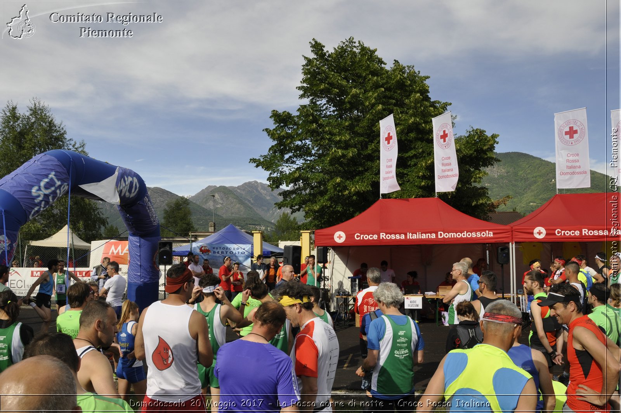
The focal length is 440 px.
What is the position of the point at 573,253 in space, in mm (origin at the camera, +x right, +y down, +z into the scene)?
(9167, 1626, 15422)

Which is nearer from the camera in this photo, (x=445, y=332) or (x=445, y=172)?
(x=445, y=332)

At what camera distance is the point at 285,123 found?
26.6 metres

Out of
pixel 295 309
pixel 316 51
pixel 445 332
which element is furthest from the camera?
pixel 316 51

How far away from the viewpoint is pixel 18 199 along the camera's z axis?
7.16 metres

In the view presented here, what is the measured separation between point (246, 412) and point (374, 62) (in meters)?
25.9

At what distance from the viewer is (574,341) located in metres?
3.50

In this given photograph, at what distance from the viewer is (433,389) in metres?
2.49

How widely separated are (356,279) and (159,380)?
10893mm

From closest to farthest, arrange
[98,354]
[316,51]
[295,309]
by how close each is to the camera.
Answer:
[98,354] < [295,309] < [316,51]

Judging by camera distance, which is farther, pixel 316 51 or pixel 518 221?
pixel 316 51

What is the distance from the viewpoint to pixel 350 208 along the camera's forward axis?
937 inches

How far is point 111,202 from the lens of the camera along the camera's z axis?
390 inches

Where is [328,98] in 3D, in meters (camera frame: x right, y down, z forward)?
(1.09, -6.40, 26.09)

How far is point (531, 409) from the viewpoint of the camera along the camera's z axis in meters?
2.27

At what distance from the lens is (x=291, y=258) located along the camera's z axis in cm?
1205

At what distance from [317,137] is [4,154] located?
964 inches

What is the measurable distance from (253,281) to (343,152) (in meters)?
18.7

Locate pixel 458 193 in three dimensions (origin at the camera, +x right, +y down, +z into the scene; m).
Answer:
(8.38, -0.74, 24.92)

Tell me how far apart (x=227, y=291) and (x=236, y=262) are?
105 centimetres

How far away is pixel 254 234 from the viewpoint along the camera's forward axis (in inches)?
705

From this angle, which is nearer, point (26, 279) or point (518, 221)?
point (518, 221)

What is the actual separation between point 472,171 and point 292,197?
1036 cm
